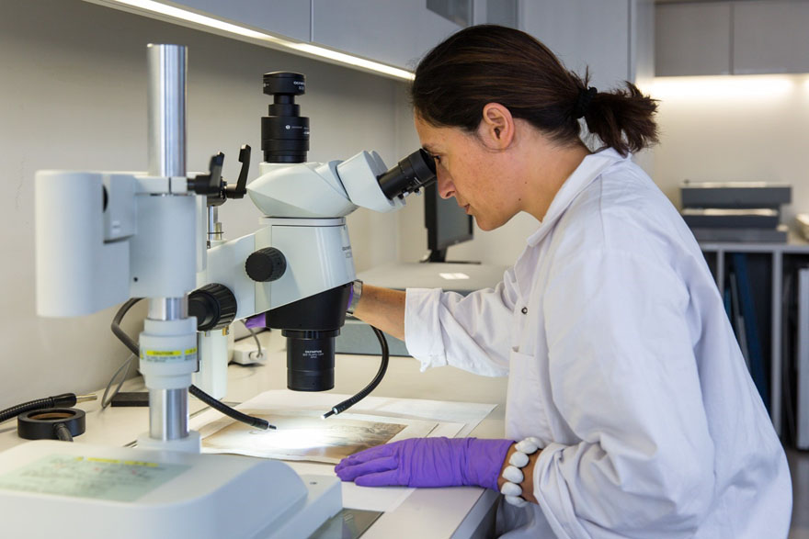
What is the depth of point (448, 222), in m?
2.551
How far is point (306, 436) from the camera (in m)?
1.270
